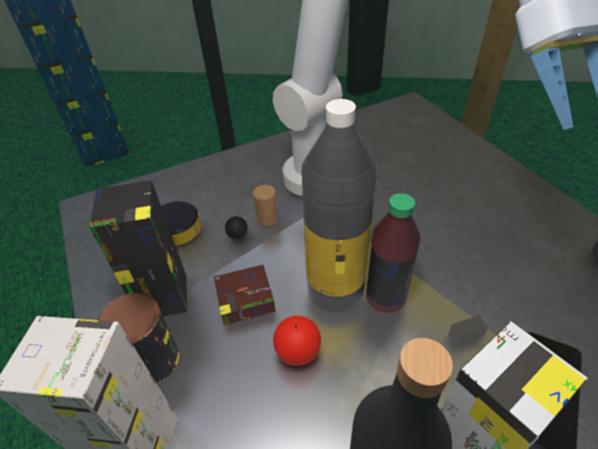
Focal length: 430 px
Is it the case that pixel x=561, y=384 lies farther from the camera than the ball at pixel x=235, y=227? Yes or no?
No
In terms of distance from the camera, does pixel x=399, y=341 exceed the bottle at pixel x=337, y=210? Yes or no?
Yes
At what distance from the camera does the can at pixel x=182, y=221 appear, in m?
0.734
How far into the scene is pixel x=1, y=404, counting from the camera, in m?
1.521
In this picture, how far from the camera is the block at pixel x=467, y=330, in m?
0.574
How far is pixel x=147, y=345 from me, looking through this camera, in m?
0.506
